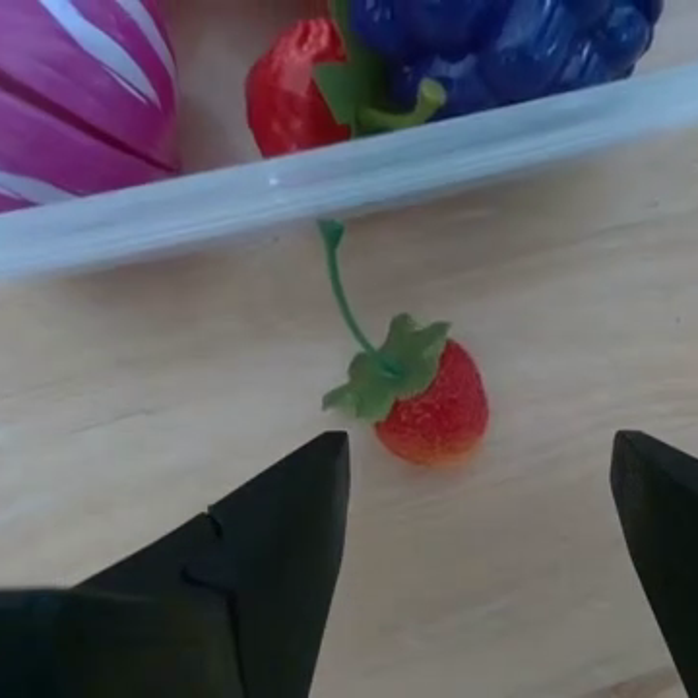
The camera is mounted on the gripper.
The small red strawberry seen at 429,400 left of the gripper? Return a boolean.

true

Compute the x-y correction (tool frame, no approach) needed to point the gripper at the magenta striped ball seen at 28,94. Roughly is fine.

0.07 meters left; 0.06 meters up

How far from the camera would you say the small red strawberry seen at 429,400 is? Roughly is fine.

approximately 0.12 meters

